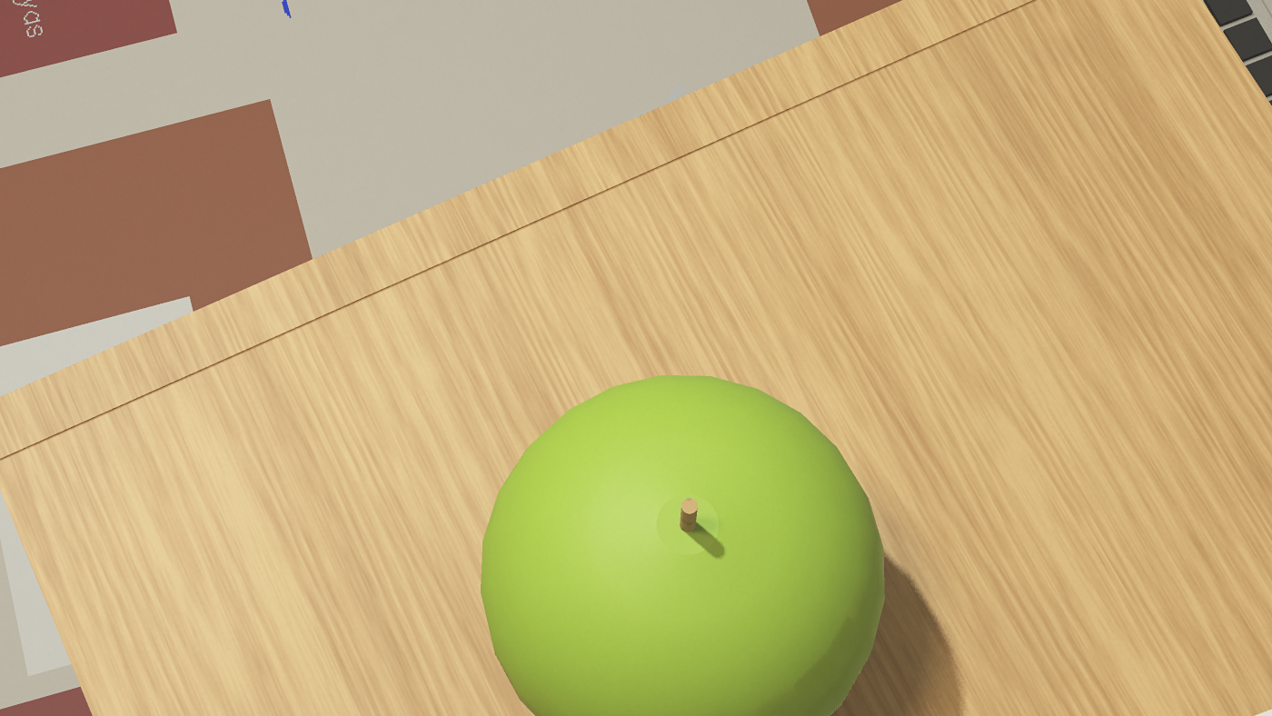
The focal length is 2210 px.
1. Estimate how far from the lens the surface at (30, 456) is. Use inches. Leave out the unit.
16
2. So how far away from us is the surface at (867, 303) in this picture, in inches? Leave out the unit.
17
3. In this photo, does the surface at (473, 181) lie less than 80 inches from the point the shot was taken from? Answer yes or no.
Yes
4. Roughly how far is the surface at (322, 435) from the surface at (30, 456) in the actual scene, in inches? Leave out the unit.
2
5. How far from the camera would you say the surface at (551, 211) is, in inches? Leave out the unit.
17
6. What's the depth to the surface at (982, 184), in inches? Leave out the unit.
17
